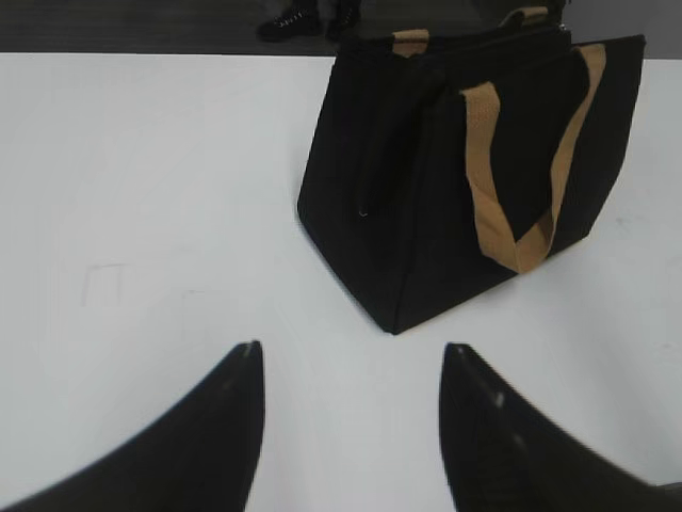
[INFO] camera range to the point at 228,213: 46 centimeters
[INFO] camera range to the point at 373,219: 36 centimeters
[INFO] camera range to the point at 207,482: 8 centimeters
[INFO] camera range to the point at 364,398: 36 centimeters
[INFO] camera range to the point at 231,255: 43 centimeters
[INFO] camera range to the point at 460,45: 30 centimeters
